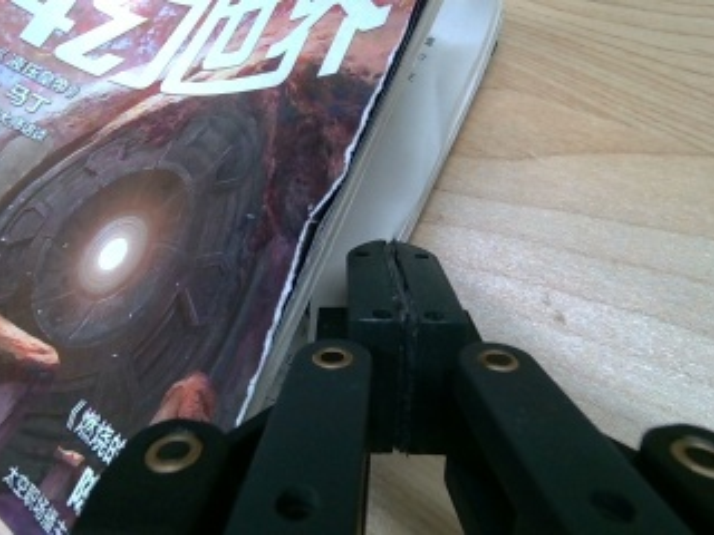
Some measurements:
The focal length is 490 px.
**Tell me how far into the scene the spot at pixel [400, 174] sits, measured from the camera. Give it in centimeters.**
~12.4 cm

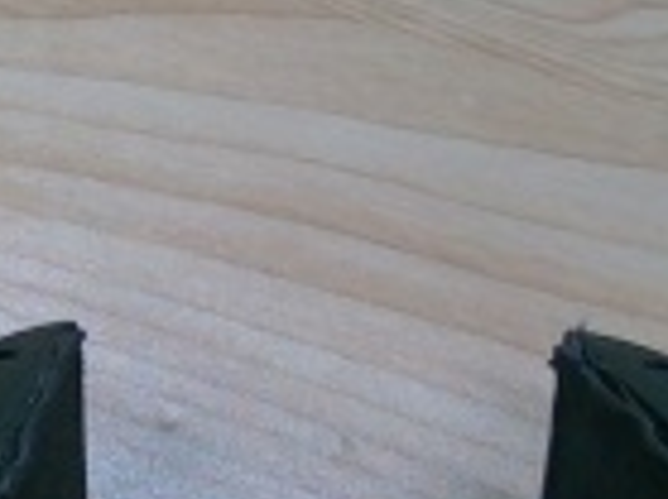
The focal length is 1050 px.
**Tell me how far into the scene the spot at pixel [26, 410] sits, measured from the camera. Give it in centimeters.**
~7.9 cm

